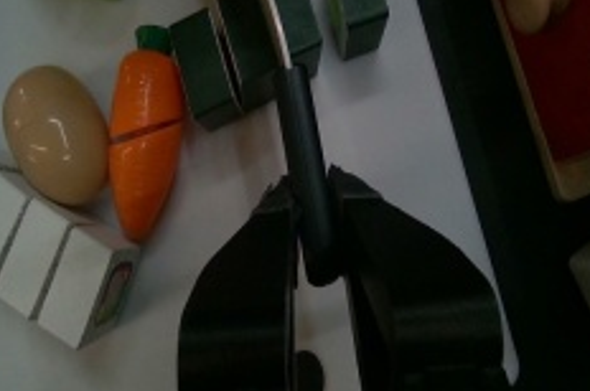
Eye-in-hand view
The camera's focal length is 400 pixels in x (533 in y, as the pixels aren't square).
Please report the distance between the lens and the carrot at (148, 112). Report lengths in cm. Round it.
I'd estimate 20 centimetres.
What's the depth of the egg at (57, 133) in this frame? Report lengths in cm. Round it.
I'd say 20 centimetres.
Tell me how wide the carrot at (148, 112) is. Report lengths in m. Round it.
0.03 metres
